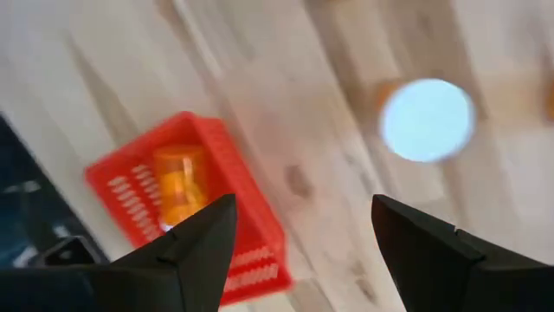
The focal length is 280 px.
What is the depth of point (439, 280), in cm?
6.8
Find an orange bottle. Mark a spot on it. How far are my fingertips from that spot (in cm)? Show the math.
Where the fingertips would meet: at (307, 205), depth ≈ 10.9 cm
Orange bottle: at (179, 160), depth ≈ 21.6 cm
Forward = object depth − fingertip depth = 21.6 − 10.9 = 10.7 cm
Right of the fingertips ≈ -8.8 cm
Down from the fingertips ≈ -1.6 cm
Straight-line distance = √(forward² + right² + down²) = √(10.7² + (-8.8)² + (-1.6)²) = 13.9 cm
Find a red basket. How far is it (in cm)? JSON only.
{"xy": [119, 176], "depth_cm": 23.4}
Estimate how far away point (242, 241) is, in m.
0.273
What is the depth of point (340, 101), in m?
0.218
